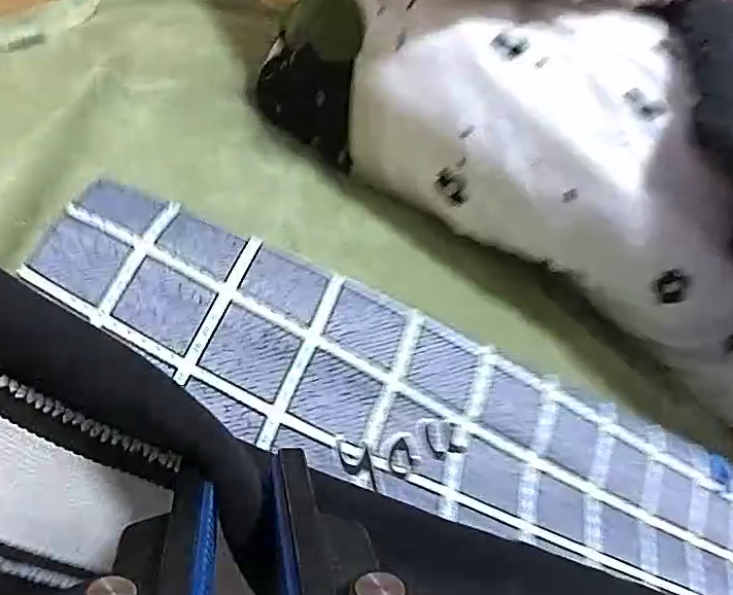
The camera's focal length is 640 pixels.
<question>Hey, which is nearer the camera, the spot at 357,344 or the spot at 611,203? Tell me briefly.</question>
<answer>The spot at 357,344.</answer>
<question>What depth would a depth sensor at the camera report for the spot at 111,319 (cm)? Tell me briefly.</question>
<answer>It's 25.5 centimetres away.</answer>
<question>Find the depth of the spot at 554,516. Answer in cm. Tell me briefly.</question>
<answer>I'd say 28.7 centimetres.</answer>
